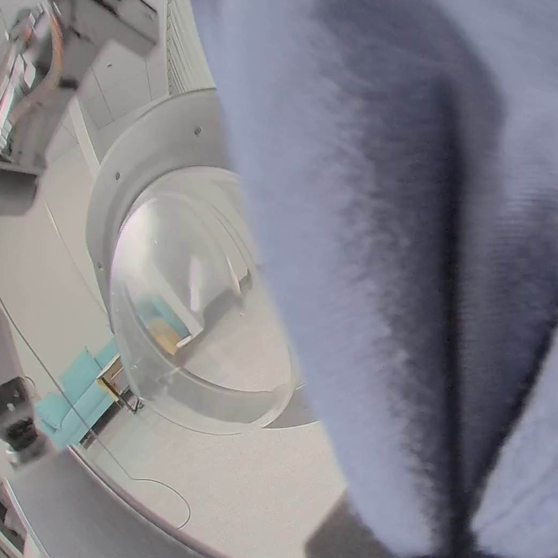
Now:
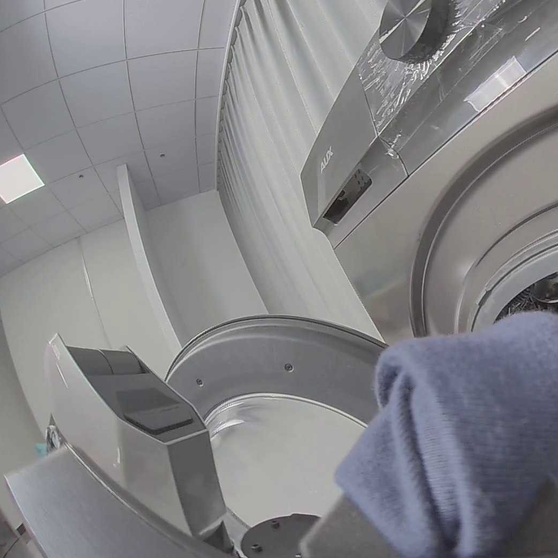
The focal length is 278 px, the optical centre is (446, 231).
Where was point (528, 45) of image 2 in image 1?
out of view
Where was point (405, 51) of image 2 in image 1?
out of view
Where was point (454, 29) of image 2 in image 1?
out of view
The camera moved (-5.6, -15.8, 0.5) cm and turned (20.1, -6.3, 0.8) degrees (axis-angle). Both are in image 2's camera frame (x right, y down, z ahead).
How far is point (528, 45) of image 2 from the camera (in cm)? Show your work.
In image 1: out of view, so can't triangulate
Depth by eye: about 12.8 cm
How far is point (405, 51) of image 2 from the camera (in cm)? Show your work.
In image 1: out of view, so can't triangulate
Depth by eye: about 15.7 cm
